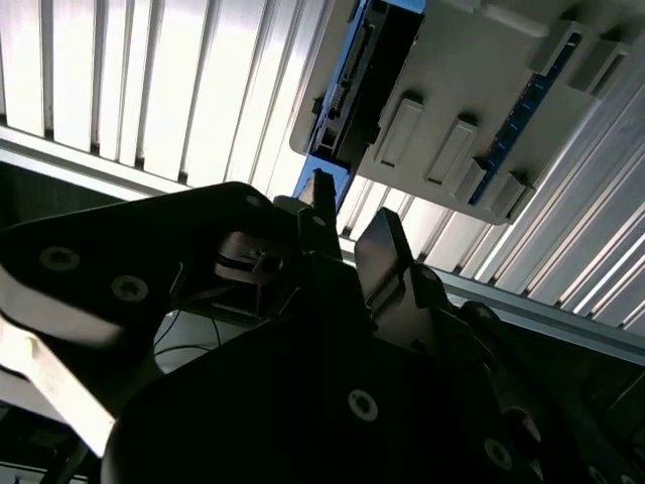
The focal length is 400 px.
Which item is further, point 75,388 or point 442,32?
point 442,32

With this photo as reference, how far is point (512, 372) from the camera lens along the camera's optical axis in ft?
0.334

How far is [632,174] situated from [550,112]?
10.0 cm

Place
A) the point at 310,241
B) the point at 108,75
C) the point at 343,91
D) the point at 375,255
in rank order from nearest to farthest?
the point at 310,241
the point at 375,255
the point at 343,91
the point at 108,75

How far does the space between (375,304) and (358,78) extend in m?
0.094

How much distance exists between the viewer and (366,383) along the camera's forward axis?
7.0cm

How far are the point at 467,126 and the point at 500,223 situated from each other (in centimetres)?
10.3

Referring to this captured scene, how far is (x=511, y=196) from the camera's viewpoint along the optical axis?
0.321 meters

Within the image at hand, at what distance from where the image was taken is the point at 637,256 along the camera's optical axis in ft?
1.220

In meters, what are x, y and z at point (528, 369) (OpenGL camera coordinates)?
(0.053, -0.033, -0.101)

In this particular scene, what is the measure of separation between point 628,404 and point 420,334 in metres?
1.848

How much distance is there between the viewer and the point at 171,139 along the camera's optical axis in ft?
1.114

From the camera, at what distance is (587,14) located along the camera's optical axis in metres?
0.267

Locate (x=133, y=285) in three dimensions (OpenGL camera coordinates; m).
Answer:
(-0.034, -0.008, -0.071)

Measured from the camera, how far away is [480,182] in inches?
12.33

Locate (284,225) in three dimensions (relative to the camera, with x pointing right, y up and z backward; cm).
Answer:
(-1.0, 0.4, -11.1)

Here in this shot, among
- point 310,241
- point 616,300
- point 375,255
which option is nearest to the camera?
point 310,241

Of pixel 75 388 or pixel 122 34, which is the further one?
pixel 122 34

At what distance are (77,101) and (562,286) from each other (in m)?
0.476

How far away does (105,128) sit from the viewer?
33.7cm

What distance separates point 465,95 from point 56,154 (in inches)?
13.78

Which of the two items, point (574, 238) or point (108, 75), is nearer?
point (108, 75)

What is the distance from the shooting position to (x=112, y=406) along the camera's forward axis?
0.201ft
